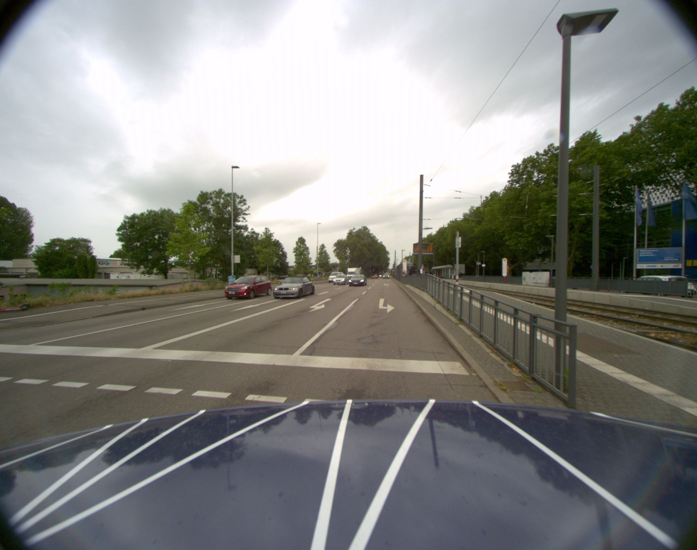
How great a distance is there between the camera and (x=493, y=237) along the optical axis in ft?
160

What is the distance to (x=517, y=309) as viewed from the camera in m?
8.68

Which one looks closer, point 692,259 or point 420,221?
point 420,221

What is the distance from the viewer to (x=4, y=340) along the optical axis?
258 inches

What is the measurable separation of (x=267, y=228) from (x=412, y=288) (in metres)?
23.2

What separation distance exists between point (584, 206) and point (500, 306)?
2826 centimetres

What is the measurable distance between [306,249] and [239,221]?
45.7 ft

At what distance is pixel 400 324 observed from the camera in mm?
7952

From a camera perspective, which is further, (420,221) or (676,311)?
(420,221)

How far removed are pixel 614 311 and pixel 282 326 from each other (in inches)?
587

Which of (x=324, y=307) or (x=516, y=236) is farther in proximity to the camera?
(x=516, y=236)

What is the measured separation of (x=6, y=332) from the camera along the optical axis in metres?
7.44

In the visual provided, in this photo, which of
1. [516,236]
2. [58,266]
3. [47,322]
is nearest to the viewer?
[47,322]

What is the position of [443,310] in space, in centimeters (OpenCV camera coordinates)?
(336, 118, 876)

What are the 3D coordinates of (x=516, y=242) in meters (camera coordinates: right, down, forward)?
(25.84, -5.44, 37.89)

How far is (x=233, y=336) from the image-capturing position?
22.0ft

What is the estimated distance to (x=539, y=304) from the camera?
45.7 ft

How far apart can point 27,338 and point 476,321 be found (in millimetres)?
12008

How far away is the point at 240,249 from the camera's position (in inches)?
1815

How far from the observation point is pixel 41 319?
30.4 ft

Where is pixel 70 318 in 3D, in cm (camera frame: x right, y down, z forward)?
(-1074, 158, 939)

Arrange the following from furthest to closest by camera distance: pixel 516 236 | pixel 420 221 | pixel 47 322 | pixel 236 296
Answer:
pixel 516 236
pixel 420 221
pixel 236 296
pixel 47 322

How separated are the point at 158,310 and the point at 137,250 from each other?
39547mm
